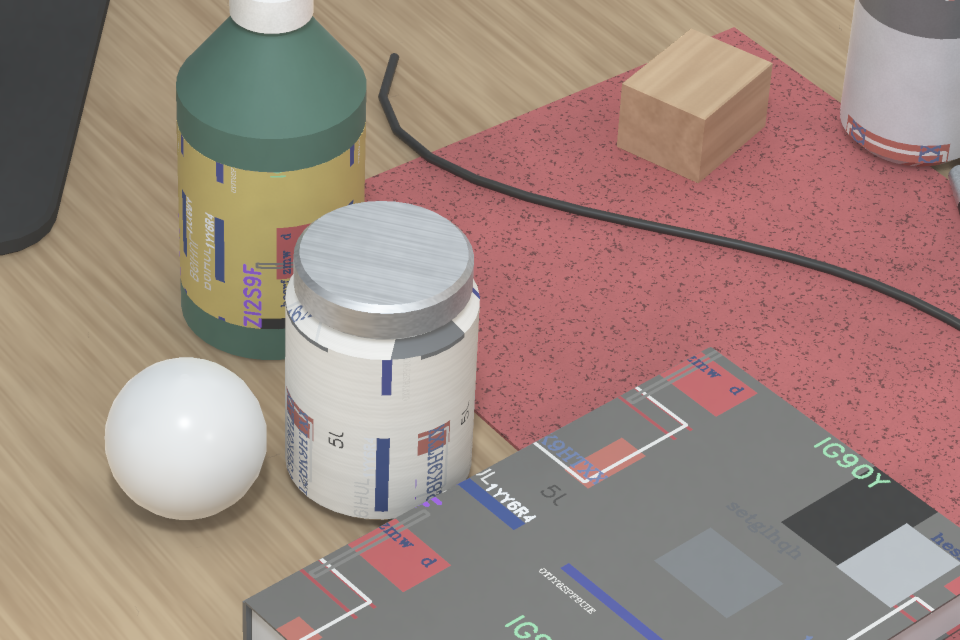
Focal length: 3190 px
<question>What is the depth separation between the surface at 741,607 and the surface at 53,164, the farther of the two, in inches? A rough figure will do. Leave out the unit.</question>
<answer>8</answer>
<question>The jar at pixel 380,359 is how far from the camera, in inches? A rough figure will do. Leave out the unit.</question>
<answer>42</answer>
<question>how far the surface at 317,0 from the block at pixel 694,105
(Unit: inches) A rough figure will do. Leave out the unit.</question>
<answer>8</answer>
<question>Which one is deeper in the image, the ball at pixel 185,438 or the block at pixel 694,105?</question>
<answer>block</answer>
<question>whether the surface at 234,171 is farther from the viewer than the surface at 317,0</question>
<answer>No</answer>
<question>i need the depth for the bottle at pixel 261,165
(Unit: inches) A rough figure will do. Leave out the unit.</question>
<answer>45</answer>
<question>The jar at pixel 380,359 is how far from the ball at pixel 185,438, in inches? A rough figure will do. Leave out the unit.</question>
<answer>3</answer>
